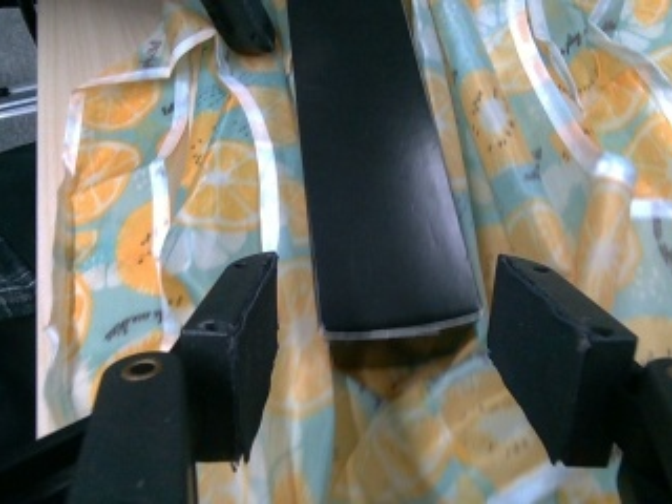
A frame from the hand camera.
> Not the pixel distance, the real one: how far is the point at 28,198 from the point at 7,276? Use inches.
Around 2.1 in.
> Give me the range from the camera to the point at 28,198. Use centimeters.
Around 28.6 cm.
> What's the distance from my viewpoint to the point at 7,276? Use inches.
Around 10.3 in.
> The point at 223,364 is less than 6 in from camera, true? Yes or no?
Yes.
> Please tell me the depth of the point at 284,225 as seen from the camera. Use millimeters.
Around 191 mm.
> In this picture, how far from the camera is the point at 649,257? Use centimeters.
Around 16.1 cm.
